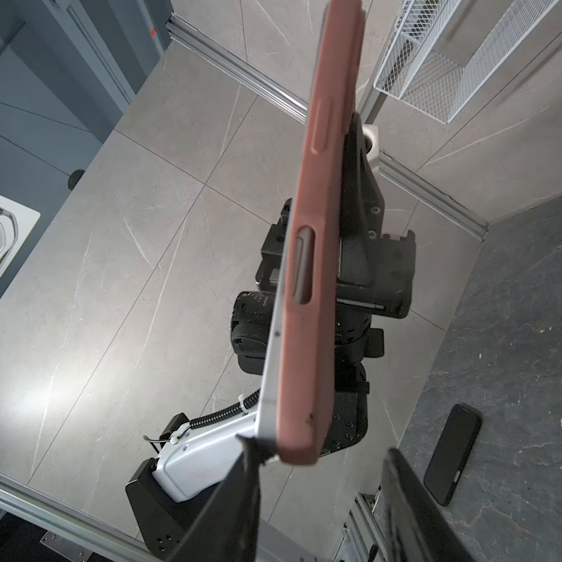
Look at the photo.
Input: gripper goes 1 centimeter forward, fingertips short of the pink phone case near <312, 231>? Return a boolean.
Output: True
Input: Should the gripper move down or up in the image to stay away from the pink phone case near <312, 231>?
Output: Down
